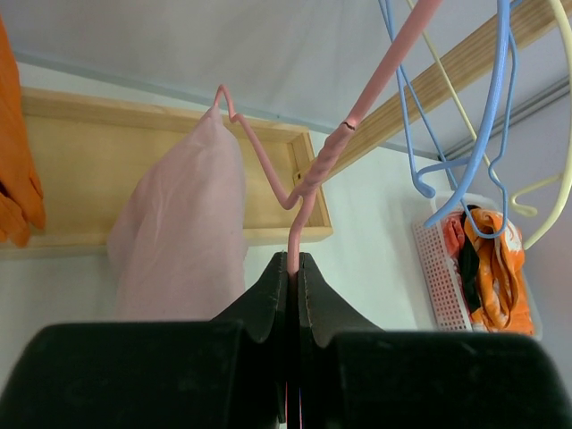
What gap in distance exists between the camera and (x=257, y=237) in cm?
58.9

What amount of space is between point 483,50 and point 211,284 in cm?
37.3

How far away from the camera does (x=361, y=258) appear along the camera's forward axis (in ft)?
2.427

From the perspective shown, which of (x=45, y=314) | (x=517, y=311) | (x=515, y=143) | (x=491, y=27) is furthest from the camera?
(x=515, y=143)

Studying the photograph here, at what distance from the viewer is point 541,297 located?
81.4 centimetres

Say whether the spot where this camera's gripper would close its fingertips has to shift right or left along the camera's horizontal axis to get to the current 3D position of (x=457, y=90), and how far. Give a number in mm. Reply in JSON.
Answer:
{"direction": "right", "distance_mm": 196}

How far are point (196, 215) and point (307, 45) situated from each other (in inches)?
19.51

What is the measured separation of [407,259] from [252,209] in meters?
0.393

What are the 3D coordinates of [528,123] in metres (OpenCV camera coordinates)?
(0.607, -0.233, 0.880)

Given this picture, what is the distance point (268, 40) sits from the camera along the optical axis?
0.604m

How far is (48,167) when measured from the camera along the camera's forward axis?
0.508 m

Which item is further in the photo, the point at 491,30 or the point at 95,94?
the point at 95,94

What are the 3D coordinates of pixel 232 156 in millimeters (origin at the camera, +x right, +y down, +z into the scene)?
(-46, -47, 281)

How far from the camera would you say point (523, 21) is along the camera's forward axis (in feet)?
1.103

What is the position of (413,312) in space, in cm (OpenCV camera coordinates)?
(26.6, 21.1, 75.3)

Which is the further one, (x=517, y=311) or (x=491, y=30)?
(x=517, y=311)

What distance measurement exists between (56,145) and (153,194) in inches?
14.47

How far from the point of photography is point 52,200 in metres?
0.493

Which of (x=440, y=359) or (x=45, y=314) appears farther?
(x=45, y=314)

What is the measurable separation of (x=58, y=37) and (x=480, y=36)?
1.996ft

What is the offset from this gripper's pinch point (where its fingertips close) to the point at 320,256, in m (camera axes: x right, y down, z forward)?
(0.058, 0.064, 0.542)

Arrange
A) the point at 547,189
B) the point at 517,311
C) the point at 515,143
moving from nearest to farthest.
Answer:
the point at 517,311
the point at 547,189
the point at 515,143

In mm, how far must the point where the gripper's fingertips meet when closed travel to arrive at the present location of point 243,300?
58

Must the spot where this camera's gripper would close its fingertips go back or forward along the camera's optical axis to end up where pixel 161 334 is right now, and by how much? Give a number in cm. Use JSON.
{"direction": "back", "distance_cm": 11.6}

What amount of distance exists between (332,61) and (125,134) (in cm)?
40.2

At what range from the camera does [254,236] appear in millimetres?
585

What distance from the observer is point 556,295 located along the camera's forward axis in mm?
788
